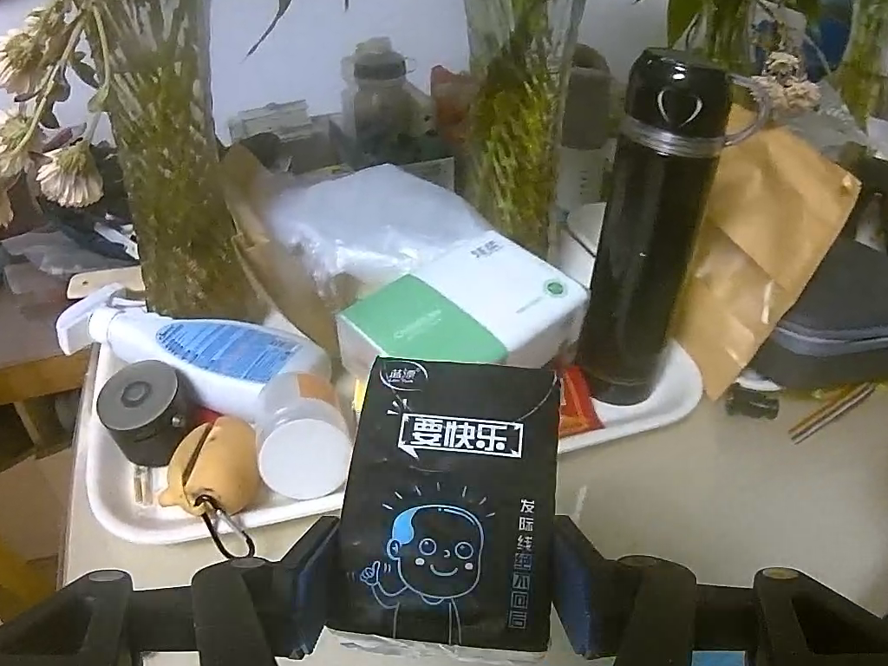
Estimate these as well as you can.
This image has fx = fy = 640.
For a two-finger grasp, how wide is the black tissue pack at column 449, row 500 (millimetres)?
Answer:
46 mm
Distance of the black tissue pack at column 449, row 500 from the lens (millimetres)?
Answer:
Approximately 137 mm.
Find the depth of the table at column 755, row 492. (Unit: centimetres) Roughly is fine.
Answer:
Close to 39 cm.
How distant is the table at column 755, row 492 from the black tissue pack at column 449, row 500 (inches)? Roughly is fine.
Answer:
Straight line: 13 in.
